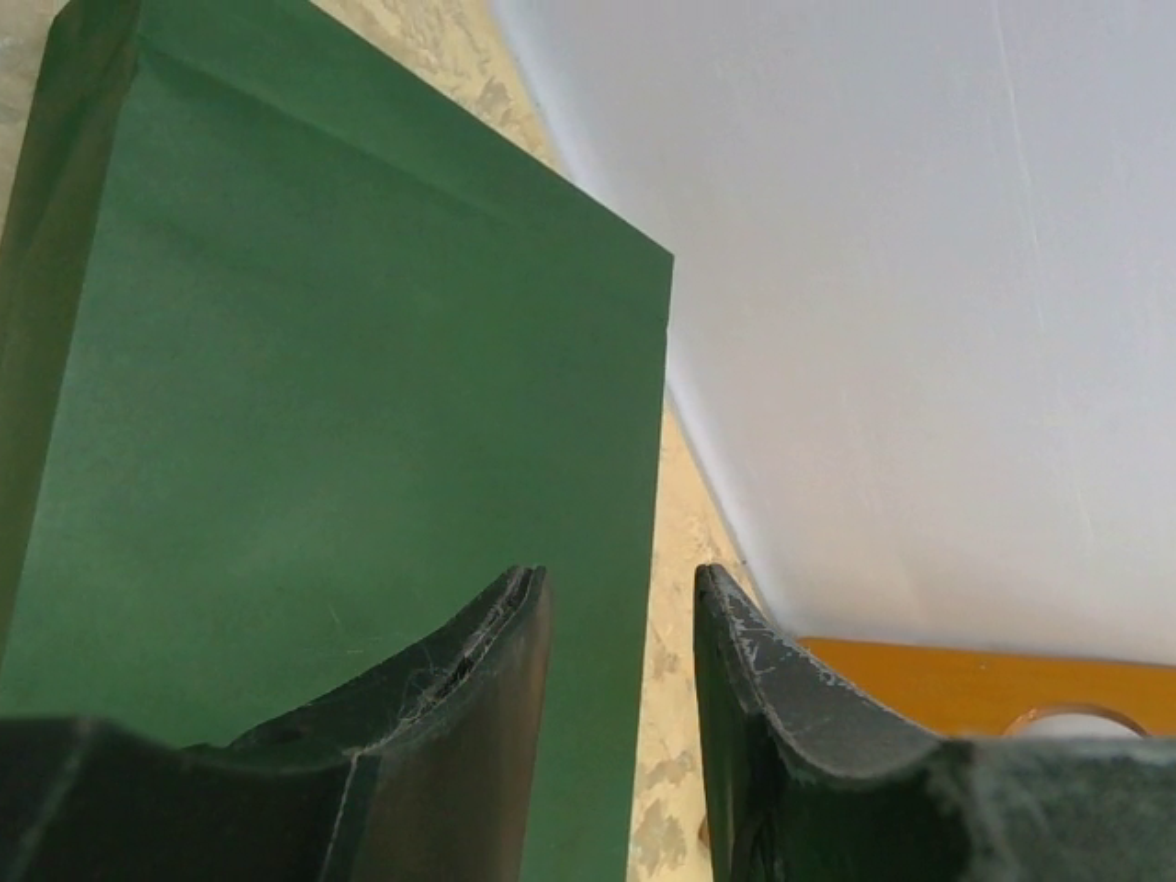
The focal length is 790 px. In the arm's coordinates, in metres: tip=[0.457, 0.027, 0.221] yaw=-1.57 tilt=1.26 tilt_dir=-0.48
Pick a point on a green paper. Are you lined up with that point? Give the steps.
Green paper: pixel (309, 414)
Going straight down, the gripper lands at: (270, 577)
Error right in the image ≈ 0.006 m
Error up in the image ≈ 0.046 m
Image right, in the arm's axes = (cos(yaw), sin(yaw)) = (cos(-1.57), sin(-1.57)) = (0.001, -1.000)
Image up, in the arm's axes = (-sin(yaw), cos(yaw)) = (1.000, 0.001)
Move = error right * image right + error up * image up = 0.006 * (0.001, -1.000) + 0.046 * (1.000, 0.001) = (0.046, -0.006) m
Goal = tip + move = (0.457, 0.027) + (0.046, -0.006) = (0.503, 0.021) m
Length of the move = sqrt(0.046^2 + (-0.006)^2) = 0.046 m
Lined up (within 0.02 m)? 0.046 >= 0.02, so no
